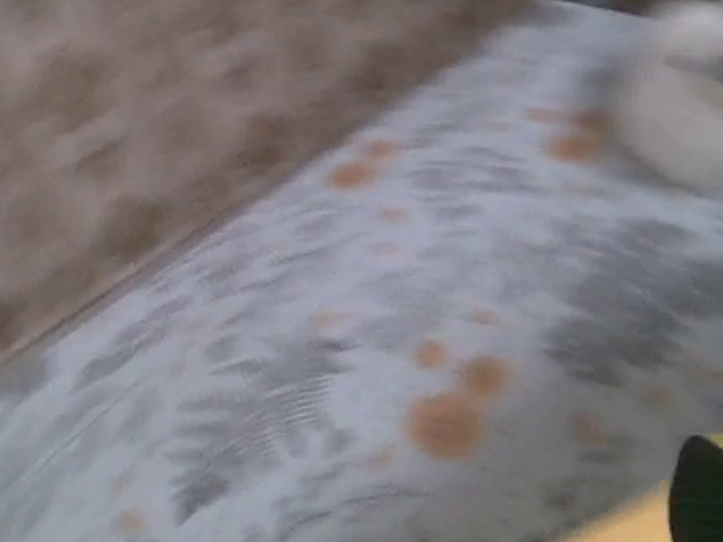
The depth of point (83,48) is 0.56 m.
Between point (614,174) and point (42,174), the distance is 0.44 m.
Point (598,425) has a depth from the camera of 0.48 m.
